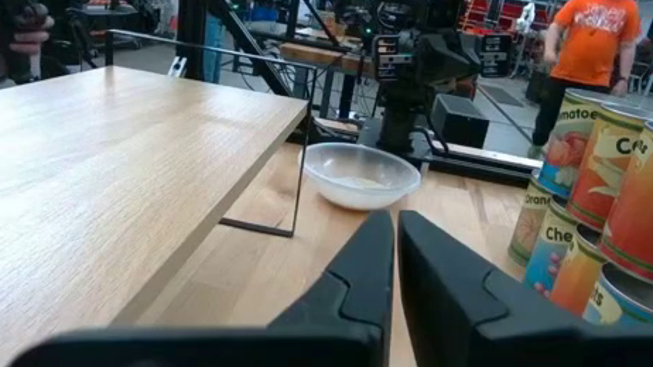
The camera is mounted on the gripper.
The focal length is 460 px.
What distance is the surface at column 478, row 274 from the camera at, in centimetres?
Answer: About 7.2cm.
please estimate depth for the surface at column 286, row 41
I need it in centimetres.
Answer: It's about 203.9cm away.
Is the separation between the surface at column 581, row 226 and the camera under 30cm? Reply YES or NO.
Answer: NO
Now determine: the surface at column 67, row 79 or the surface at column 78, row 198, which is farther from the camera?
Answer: I think the surface at column 67, row 79.
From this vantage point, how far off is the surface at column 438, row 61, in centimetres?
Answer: Depth: 54.0cm.
